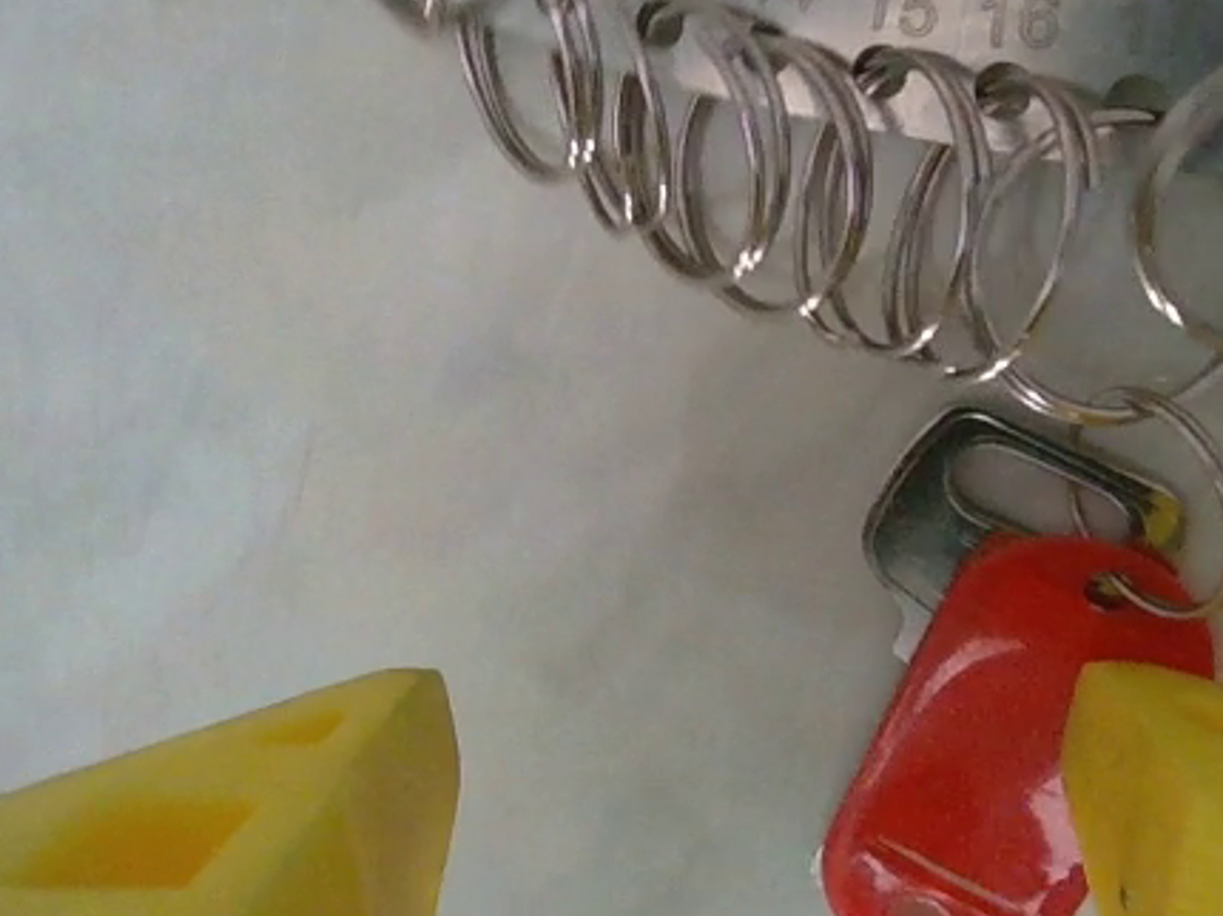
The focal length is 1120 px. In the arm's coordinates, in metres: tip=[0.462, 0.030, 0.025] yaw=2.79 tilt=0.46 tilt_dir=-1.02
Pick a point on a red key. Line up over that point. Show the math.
Red key: pixel (948, 860)
Where the gripper would land: (810, 653)
Gap right in the image ≈ 0.014 m
Gap up in the image ≈ -0.014 m
Image right, in the arm's axes = (cos(yaw), sin(yaw)) = (cos(2.79), sin(2.79)) = (-0.939, 0.344)
Image up, in the arm's axes = (-sin(yaw), cos(yaw)) = (-0.344, -0.939)
Move = gap right × image right + gap up × image up = 0.014 × (-0.939, 0.344) + (-0.014) × (-0.344, -0.939) = (-0.008, 0.018) m
Goal = tip + move = (0.462, 0.030) + (-0.008, 0.018) = (0.454, 0.048) m
Length of the move = √((-0.008)² + 0.018²) = 0.01970 m
Lined up to begin with (within 0.02 m)? 0.01970 < 0.02, so yes
